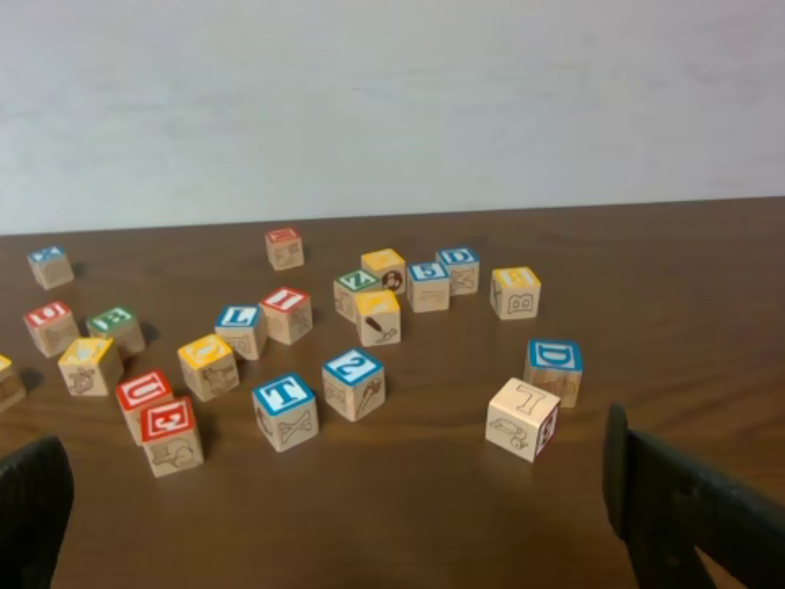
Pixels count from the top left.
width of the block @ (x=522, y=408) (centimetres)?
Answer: 3.9 centimetres
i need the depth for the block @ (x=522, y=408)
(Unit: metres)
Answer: 0.298 metres
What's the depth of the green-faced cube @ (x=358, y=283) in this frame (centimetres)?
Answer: 42.9 centimetres
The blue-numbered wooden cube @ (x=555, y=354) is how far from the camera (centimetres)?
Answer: 33.6 centimetres
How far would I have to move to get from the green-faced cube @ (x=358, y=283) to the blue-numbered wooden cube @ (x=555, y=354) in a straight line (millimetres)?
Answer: 159 millimetres
